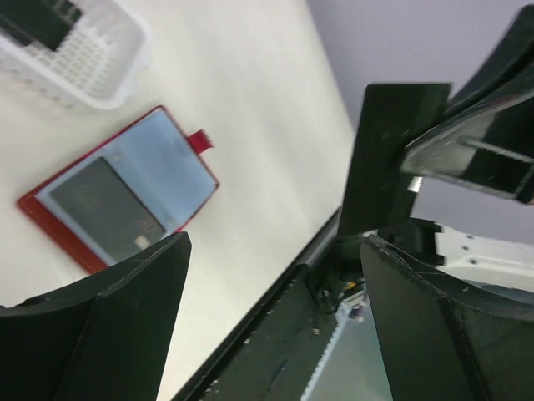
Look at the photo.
[request] Looking down from my wrist, is the white slotted tray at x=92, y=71 off to my left?
[reply] Yes.
[request] How far must the end effector move forward until its tips are level with the white slotted tray?
[reply] 18 cm.
